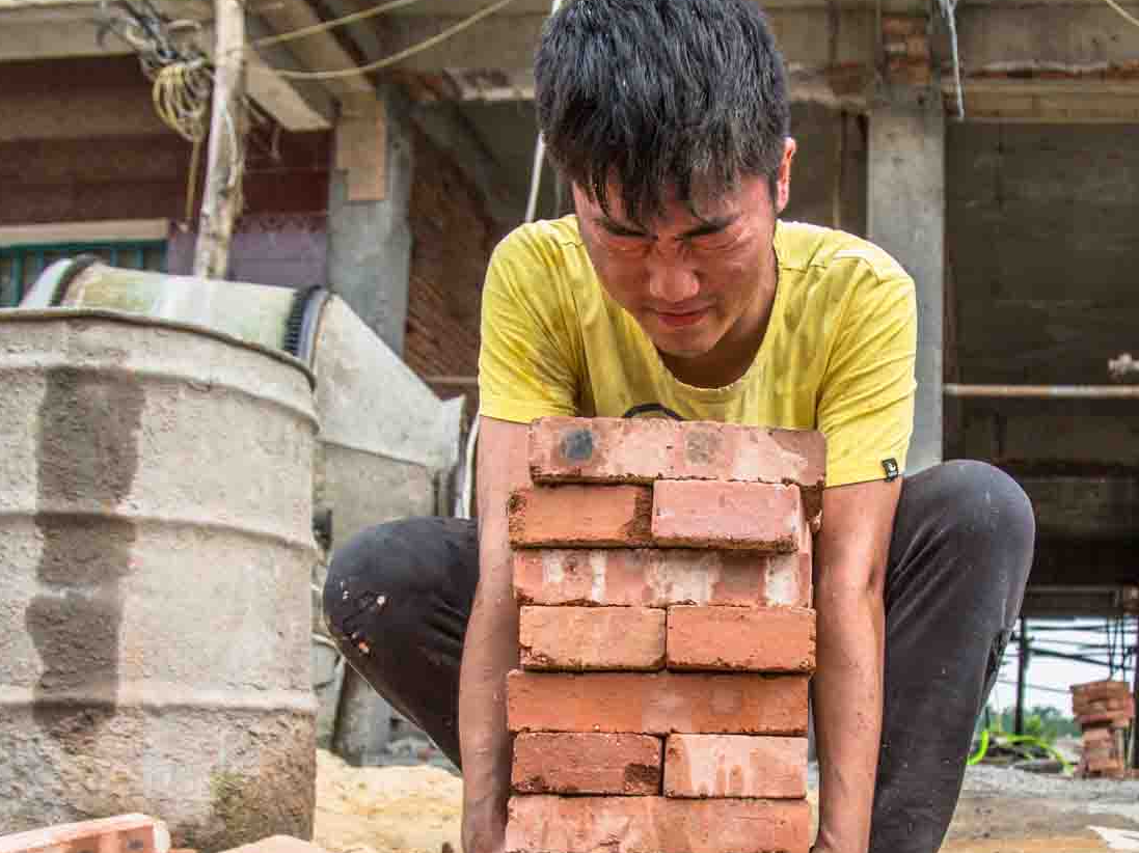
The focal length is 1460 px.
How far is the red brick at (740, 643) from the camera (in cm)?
166.0
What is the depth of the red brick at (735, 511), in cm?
165.8
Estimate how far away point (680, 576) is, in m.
1.687
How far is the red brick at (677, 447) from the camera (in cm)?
167.5
